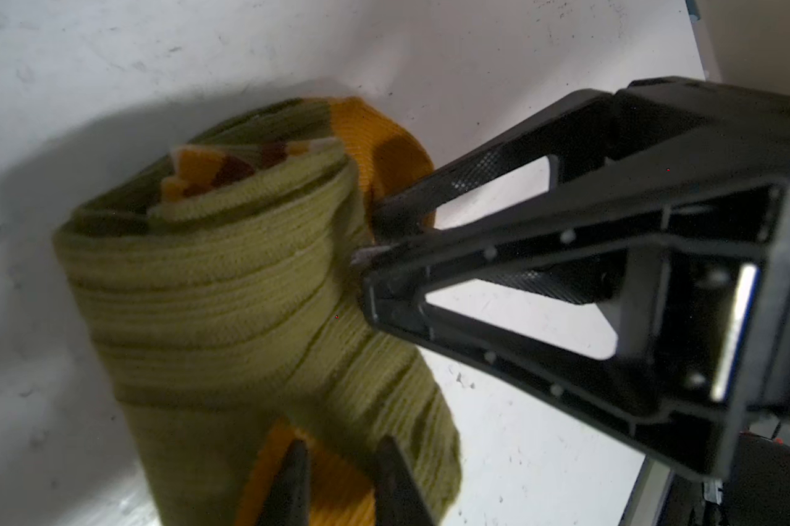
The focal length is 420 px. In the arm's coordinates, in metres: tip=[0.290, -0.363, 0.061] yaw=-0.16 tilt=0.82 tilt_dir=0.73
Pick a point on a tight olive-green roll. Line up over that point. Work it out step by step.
Tight olive-green roll: at (225, 307)
Spot straight below the gripper: (336, 458)
Gap right in the image: about -0.024 m
Gap up in the image: about 0.033 m
Image right, in the arm's axes = (cos(yaw), sin(yaw)) = (cos(-0.16), sin(-0.16)) = (0.987, -0.159)
Image up, in the arm's axes = (-sin(yaw), cos(yaw)) = (0.159, 0.987)
Move = gap right * image right + gap up * image up = -0.024 * (0.987, -0.159) + 0.033 * (0.159, 0.987) = (-0.018, 0.036) m
New position = tip + move = (0.290, -0.363) + (-0.018, 0.036) = (0.272, -0.327) m
Distance to move = sqrt((-0.018)^2 + 0.036^2) = 0.040 m
Already lined up (within 0.02 m)? 0.040 >= 0.02, so no
